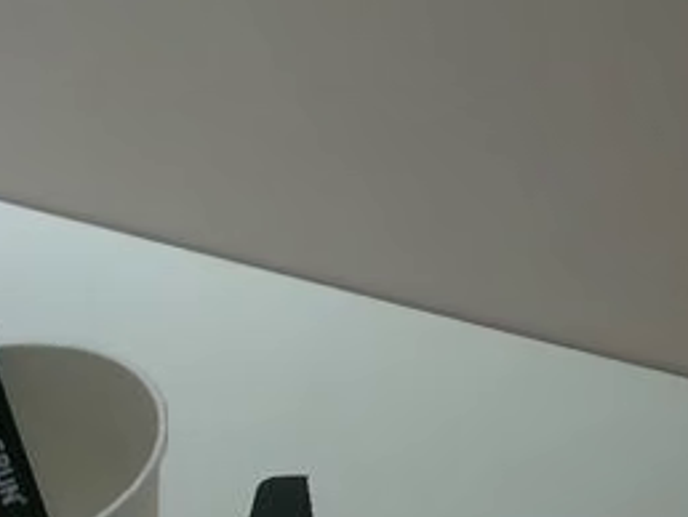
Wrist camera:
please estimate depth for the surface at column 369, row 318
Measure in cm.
54.4 cm

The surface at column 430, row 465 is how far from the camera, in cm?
46.0 cm

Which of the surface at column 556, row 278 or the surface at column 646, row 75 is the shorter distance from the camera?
the surface at column 646, row 75

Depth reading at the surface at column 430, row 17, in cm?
45.9 cm

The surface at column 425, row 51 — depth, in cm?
47.0 cm

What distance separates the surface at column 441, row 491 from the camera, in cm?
44.7 cm

